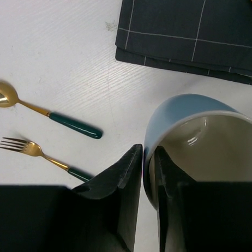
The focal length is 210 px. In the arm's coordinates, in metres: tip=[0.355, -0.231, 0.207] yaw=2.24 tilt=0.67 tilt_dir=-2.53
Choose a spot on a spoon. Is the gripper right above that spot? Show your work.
Spoon: pixel (39, 107)
Spot straight below the gripper: (148, 148)
Error right in the image ≈ -0.166 m
Error up in the image ≈ 0.004 m
Image right, in the arm's axes = (cos(yaw), sin(yaw)) = (cos(2.24), sin(2.24)) = (-0.620, 0.784)
Image up, in the arm's axes = (-sin(yaw), cos(yaw)) = (-0.784, -0.620)
Move = error right · image right + error up · image up = -0.166 · (-0.620, 0.784) + 0.004 · (-0.784, -0.620) = (0.100, -0.133) m
Goal = tip + move = (0.355, -0.231) + (0.100, -0.133) = (0.455, -0.364) m
Length of the move = √(0.100² + (-0.133)²) = 0.166 m
Lined up (within 0.02 m)? 0.166 ≥ 0.02, so no
